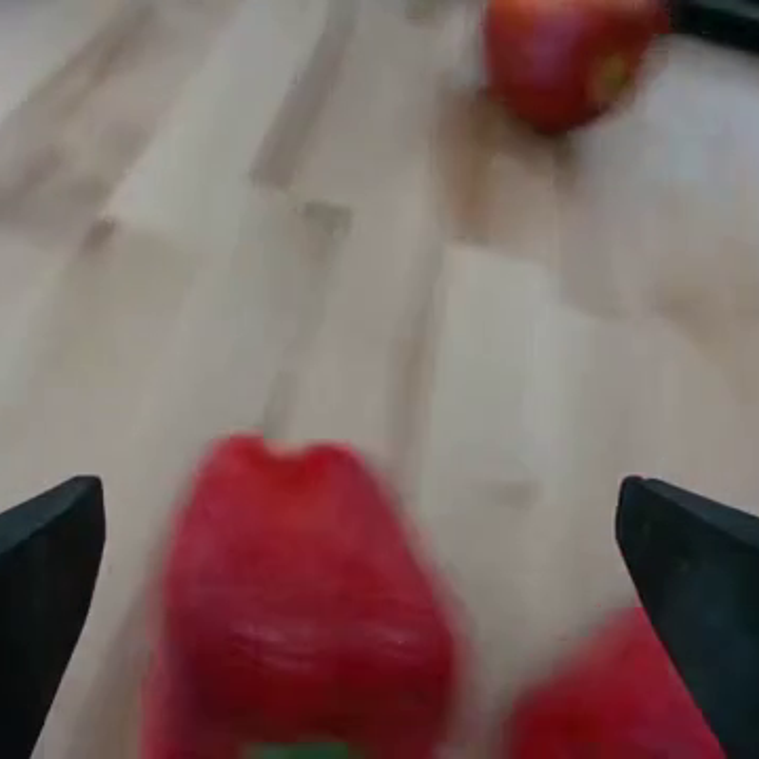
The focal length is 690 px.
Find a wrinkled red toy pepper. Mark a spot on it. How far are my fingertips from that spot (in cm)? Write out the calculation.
Where the fingertips would meet: at (366, 505), depth ≈ 11.0 cm
Wrinkled red toy pepper: at (304, 646), depth ≈ 11.4 cm
Forward = object depth − fingertip depth = 11.4 − 11.0 = 0.4 cm
Right of the fingertips ≈ -1.0 cm
Down from the fingertips ≈ 2.4 cm
Distance = √(forward² + right² + down²) = √(0.4² + (-1.0)² + 2.4²) = 2.6 cm
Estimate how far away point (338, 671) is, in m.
0.114
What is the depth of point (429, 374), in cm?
23.4
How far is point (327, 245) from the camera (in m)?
0.265
